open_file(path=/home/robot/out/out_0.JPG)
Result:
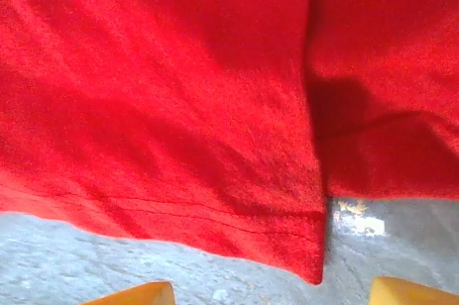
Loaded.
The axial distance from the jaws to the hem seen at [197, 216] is 35 millimeters.
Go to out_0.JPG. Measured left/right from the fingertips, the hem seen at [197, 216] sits 24 millimeters to the left.
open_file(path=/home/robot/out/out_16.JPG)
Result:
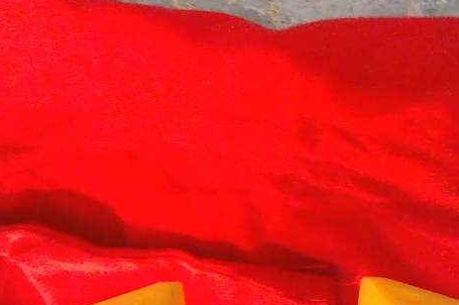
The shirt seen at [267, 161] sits 46 millimeters from the gripper's fingertips.
